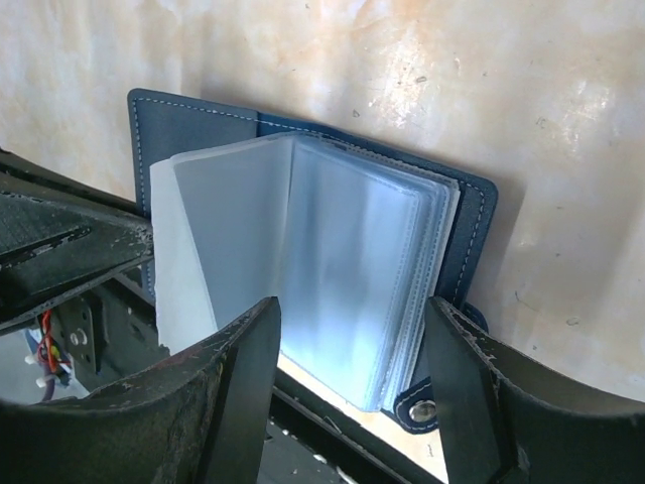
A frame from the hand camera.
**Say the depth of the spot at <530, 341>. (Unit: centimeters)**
13.9 cm

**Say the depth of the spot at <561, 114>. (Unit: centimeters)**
11.8 cm

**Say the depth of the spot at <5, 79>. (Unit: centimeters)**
34.3 cm

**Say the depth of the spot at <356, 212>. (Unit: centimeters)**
15.3 cm

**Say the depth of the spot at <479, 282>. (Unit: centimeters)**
14.6 cm

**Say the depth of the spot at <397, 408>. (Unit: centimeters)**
16.4 cm

